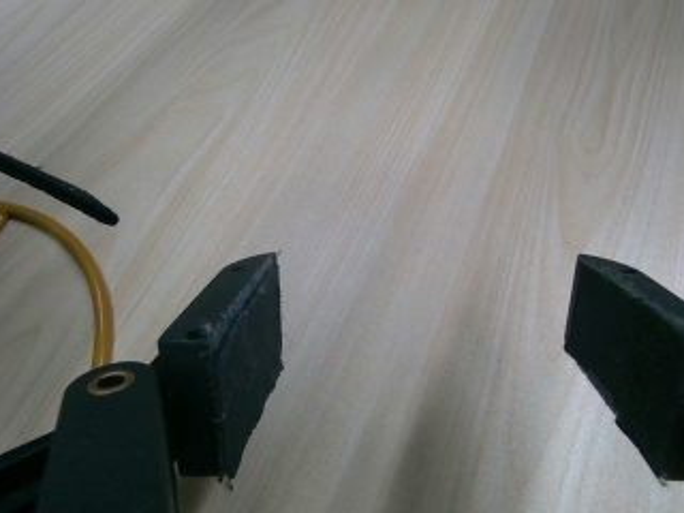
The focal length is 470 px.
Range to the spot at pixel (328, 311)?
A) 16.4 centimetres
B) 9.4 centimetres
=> A
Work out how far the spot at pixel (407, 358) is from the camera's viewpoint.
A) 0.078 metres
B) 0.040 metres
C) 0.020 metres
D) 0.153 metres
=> D
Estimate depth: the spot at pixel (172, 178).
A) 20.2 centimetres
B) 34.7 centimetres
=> A
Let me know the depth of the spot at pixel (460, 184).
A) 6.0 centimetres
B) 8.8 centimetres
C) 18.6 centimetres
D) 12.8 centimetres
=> C
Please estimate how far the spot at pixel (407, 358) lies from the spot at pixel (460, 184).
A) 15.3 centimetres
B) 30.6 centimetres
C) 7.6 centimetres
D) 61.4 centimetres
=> C
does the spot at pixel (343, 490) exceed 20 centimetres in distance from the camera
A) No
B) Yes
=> A
